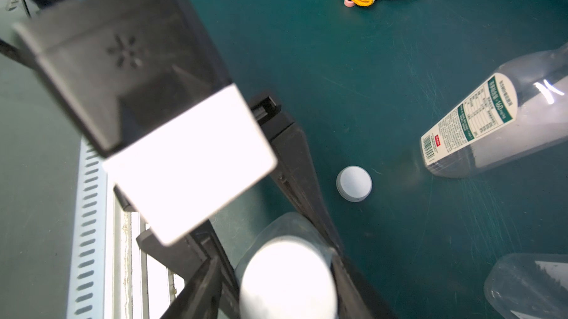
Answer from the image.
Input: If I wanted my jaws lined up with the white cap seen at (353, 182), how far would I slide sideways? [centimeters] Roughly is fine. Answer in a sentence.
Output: Relative to the jaws, the side-to-side position of the white cap seen at (353, 182) is 10 cm right.
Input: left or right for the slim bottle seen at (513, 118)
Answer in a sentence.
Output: Compared with the jaws, the slim bottle seen at (513, 118) is off to the right.
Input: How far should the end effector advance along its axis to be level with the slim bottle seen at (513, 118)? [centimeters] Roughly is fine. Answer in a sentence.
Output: Looking down the gripper's axis, the fingertips are behind the slim bottle seen at (513, 118) by 10 cm.
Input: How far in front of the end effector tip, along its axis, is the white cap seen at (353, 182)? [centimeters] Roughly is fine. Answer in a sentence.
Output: Along the tool axis, the white cap seen at (353, 182) sits beyond the tool tip by 16 cm.
